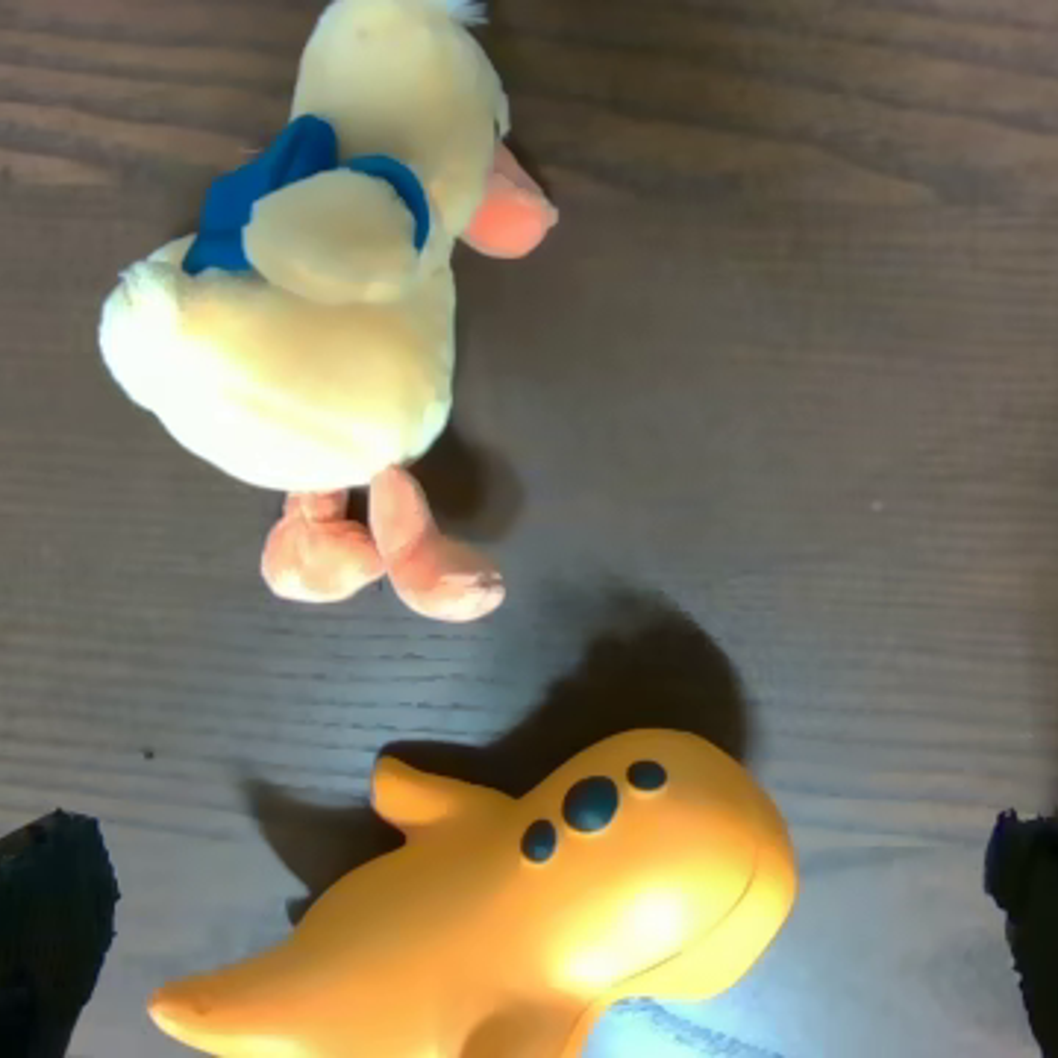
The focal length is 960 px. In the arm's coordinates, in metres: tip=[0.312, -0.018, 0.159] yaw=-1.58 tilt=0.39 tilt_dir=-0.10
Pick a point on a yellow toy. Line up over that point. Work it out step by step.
Yellow toy: at (571, 880)
Spot straight below the gripper: (521, 612)
Gap right in the picture ≈ 0.011 m
Gap up in the picture ≈ -0.052 m
Picture right, in the arm's axes = (cos(yaw), sin(yaw)) = (cos(-1.58), sin(-1.58)) = (-0.009, -1.000)
Picture up, in the arm's axes = (-sin(yaw), cos(yaw)) = (1.000, -0.009)
Move = gap right × picture right + gap up × picture up = 0.011 × (-0.009, -1.000) + (-0.052) × (1.000, -0.009) = (-0.052, -0.011) m
Target = tip + move = (0.312, -0.018) + (-0.052, -0.011) = (0.260, -0.029) m
Distance to move = √((-0.052)² + (-0.011)²) = 0.053 m
Lined up before the move (within 0.02 m)? 0.053 ≥ 0.02, so no
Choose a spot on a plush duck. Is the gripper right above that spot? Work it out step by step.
Plush duck: at (321, 265)
Spot straight below the gripper: (521, 612)
Gap right in the picture ≈ -0.039 m
Gap up in the picture ≈ 0.078 m
Picture right, in the arm's axes = (cos(yaw), sin(yaw)) = (cos(-1.58), sin(-1.58)) = (-0.009, -1.000)
Picture up, in the arm's axes = (-sin(yaw), cos(yaw)) = (1.000, -0.009)
Move = gap right × picture right + gap up × picture up = -0.039 × (-0.009, -1.000) + 0.078 × (1.000, -0.009) = (0.078, 0.038) m
Target = tip + move = (0.312, -0.018) + (0.078, 0.038) = (0.390, 0.020) m
Distance to move = √(0.078² + 0.038²) = 0.087 m
Lined up (within 0.02 m)? 0.087 ≥ 0.02, so no
